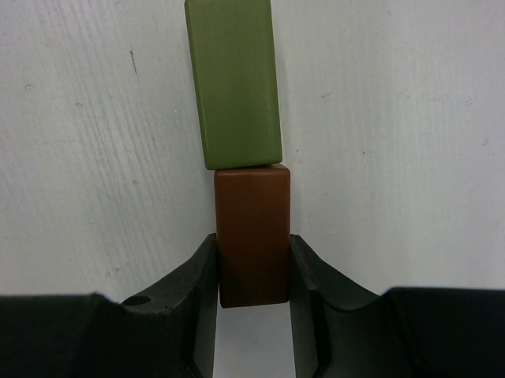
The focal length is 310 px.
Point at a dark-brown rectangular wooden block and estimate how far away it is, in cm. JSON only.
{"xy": [252, 237], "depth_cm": 12.1}
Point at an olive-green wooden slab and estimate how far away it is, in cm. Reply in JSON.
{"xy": [234, 83], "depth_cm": 11.0}
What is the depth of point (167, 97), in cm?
13.5
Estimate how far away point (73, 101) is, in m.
0.130
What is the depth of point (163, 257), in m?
0.150
